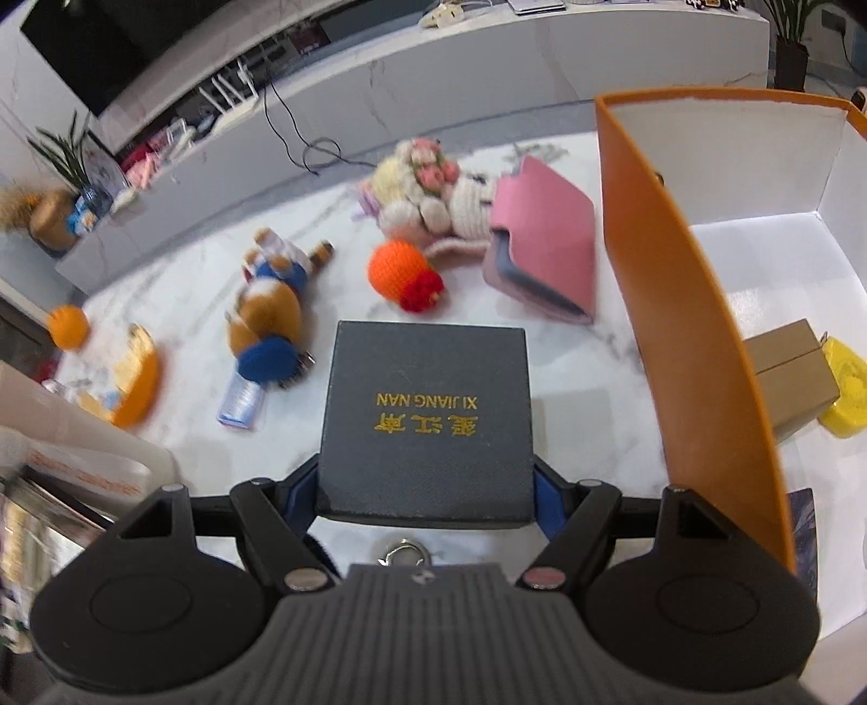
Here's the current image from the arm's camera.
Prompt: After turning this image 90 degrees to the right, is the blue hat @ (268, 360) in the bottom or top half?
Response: Top

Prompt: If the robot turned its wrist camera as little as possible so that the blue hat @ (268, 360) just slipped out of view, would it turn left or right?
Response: Right

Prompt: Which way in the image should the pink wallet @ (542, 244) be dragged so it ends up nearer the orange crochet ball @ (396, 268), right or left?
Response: Left

